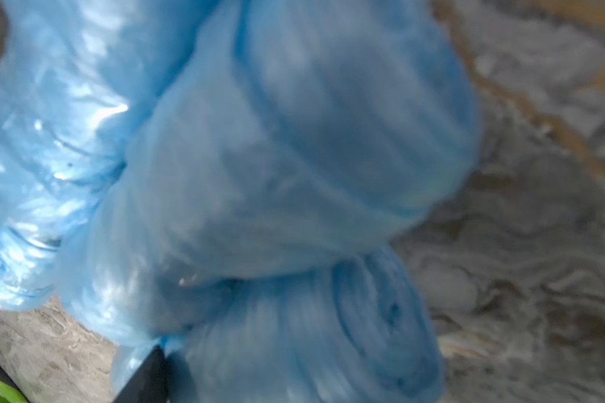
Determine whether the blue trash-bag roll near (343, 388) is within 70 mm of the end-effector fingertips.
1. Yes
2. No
1. Yes
